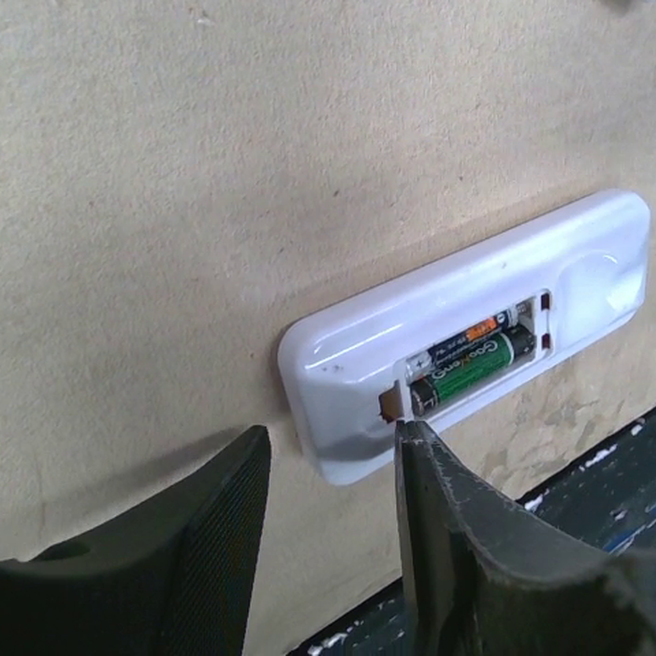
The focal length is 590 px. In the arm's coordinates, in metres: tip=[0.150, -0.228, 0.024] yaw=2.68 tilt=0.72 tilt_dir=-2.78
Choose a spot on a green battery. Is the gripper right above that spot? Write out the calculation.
Green battery: pixel (504, 347)
Spot straight below the gripper: (339, 429)
Gap right in the image ~ 0.053 m
Gap up in the image ~ 0.013 m
Image right, in the arm's axes = (cos(yaw), sin(yaw)) = (cos(2.68), sin(2.68)) = (-0.895, 0.445)
Image up, in the arm's axes = (-sin(yaw), cos(yaw)) = (-0.445, -0.895)
Move = gap right * image right + gap up * image up = 0.053 * (-0.895, 0.445) + 0.013 * (-0.445, -0.895) = (-0.053, 0.012) m
New position = tip + move = (0.150, -0.228) + (-0.053, 0.012) = (0.097, -0.216) m
Distance to move = sqrt((-0.053)**2 + 0.012**2) = 0.054 m
Lined up (within 0.02 m)? 0.054 >= 0.02, so no
